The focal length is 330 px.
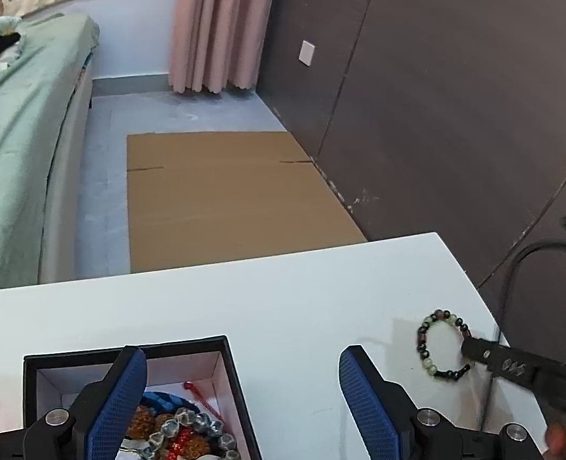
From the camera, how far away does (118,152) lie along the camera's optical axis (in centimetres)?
104.3

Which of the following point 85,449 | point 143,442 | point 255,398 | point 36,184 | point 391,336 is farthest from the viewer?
point 36,184

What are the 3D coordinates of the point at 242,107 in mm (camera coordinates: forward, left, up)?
(1485, 178, 582)

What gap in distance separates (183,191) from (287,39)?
84.6cm

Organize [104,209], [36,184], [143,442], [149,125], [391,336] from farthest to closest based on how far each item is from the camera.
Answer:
[149,125] > [104,209] > [36,184] > [391,336] > [143,442]

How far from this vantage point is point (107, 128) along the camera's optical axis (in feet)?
3.75

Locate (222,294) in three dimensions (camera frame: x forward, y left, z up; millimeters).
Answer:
(236, 44, -47)

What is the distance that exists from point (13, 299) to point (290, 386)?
8.25 inches

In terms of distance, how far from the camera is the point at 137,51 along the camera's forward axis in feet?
4.19

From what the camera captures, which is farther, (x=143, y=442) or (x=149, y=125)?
(x=149, y=125)

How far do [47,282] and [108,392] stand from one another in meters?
0.39

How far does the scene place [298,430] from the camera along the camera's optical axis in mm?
180

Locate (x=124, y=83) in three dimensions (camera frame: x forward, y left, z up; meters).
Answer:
(1.354, 0.728, 0.726)

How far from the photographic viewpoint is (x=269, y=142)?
128.6 cm

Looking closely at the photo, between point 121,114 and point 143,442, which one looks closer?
point 143,442

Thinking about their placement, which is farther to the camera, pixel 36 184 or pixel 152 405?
pixel 36 184

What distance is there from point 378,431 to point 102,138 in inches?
51.05

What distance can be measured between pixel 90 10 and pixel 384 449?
1.62 meters

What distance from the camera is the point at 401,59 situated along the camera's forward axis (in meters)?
0.77

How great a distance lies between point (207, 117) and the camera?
1.34 m

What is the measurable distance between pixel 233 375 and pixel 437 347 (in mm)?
191

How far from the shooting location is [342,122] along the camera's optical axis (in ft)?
3.46

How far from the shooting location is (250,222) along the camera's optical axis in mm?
939
